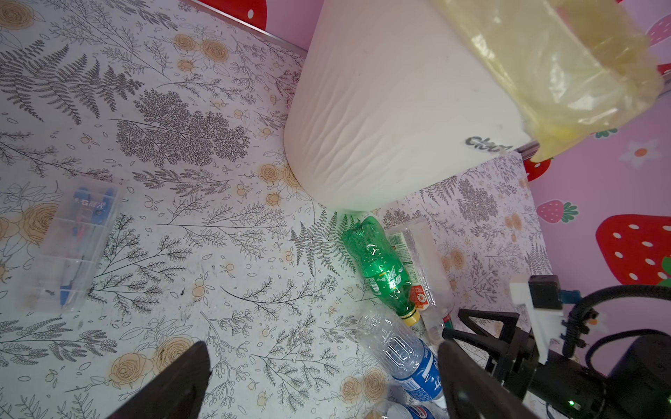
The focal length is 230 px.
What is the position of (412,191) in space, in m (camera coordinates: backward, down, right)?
(-0.292, -0.034, 0.108)

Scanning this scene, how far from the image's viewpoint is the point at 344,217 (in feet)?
1.29

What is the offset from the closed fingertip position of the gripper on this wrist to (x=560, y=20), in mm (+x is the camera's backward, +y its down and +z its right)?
(-17, -140, 112)

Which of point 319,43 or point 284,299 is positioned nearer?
point 319,43

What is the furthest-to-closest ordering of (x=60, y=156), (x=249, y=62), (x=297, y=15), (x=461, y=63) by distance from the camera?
(x=297, y=15), (x=249, y=62), (x=60, y=156), (x=461, y=63)

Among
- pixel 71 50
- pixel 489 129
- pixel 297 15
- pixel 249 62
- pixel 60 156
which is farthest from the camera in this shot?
pixel 297 15

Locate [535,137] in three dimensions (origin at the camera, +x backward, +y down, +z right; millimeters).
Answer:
(-175, -58, 157)

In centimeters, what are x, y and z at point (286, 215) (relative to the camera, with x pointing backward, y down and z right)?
(-34.9, -0.6, -5.9)

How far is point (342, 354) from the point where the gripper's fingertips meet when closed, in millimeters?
271

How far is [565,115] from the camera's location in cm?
14.5

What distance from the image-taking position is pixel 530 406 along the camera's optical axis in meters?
0.47

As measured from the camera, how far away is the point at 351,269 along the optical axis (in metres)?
0.37

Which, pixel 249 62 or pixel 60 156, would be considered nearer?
pixel 60 156

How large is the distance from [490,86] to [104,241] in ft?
1.19

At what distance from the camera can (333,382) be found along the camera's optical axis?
0.32 m

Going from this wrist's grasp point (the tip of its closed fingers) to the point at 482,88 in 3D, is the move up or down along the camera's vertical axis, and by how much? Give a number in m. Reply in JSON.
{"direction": "up", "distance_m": 0.128}

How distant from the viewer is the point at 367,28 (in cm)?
16.8

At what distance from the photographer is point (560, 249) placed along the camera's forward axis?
2.184 ft

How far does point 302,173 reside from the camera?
34.8cm

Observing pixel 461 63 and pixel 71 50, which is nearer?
pixel 461 63

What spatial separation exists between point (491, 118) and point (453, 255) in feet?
1.23

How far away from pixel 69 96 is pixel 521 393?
616mm

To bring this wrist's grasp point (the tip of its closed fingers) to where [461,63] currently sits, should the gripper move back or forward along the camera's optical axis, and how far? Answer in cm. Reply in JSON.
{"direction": "forward", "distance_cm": 4.6}

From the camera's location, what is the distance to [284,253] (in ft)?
1.09

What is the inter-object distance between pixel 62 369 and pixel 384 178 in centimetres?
35.8

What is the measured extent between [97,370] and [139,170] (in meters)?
0.20

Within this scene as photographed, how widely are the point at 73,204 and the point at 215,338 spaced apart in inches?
7.69
